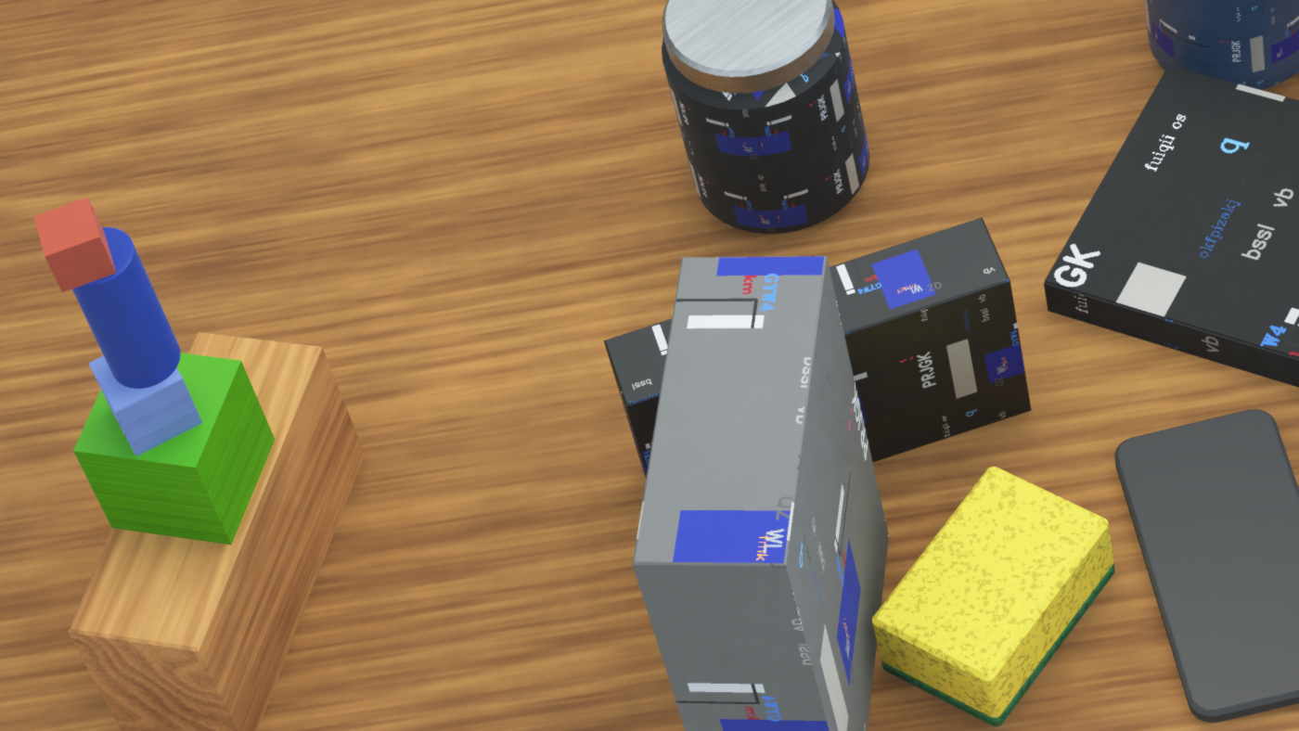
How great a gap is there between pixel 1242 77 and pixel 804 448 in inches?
15.75

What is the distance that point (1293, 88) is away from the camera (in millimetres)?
1725

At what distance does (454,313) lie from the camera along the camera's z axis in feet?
5.683

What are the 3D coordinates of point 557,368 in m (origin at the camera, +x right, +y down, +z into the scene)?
(-0.042, 0.001, 1.701)

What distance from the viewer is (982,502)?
5.143 ft

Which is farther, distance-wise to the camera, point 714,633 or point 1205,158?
point 1205,158

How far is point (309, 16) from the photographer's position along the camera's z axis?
6.124 feet

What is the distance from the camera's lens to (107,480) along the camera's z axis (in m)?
1.555

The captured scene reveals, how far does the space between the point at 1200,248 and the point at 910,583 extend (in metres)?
0.221

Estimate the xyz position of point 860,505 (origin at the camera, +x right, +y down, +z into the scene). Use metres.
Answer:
(0.087, 0.057, 1.539)

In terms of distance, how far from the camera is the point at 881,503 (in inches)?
63.91

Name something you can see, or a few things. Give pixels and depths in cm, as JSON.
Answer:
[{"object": "phone", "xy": [1221, 557], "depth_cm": 156.6}, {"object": "cube", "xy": [74, 244], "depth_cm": 144.6}]

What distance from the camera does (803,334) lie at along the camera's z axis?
1.440 metres

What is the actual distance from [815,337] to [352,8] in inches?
19.85

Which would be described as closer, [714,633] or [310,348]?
[714,633]

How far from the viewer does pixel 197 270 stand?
1776 mm

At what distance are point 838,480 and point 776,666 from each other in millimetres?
92

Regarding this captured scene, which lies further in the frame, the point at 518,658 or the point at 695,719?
the point at 518,658
